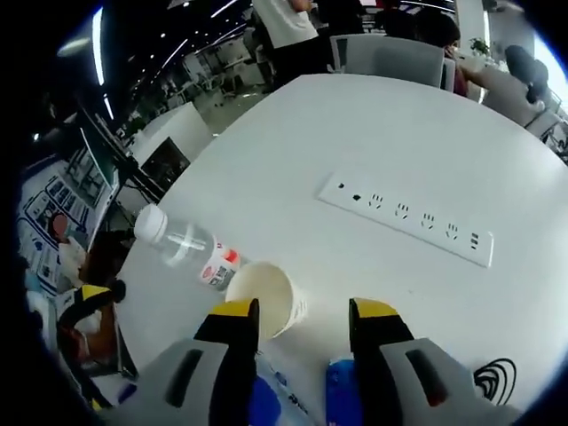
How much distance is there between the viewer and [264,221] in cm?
31.7

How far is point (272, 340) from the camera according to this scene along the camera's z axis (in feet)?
0.69

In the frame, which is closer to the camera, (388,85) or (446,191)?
(446,191)

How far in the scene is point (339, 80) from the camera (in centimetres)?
60.3

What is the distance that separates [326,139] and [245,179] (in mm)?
200

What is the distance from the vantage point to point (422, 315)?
173mm

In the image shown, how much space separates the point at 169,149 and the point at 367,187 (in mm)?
1928

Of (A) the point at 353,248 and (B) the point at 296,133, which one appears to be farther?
(B) the point at 296,133

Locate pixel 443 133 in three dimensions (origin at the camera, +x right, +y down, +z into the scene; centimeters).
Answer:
(34.9, -20.0, 31.7)

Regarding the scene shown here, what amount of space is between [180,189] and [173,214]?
0.09 m

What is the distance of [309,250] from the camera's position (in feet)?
0.88

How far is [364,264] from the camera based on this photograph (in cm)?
23.4

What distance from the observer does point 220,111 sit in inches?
122.66

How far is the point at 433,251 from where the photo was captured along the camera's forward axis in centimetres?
21.1

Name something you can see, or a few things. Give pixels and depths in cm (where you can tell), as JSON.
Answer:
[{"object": "cup", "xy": [262, 297]}, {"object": "bottle", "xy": [188, 248]}, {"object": "white power strip", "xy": [404, 217], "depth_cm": 25.0}]

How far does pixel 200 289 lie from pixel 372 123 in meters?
0.51

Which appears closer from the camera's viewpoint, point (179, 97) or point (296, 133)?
point (296, 133)

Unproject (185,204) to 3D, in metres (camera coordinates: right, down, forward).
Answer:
(-0.287, -0.030, 0.416)
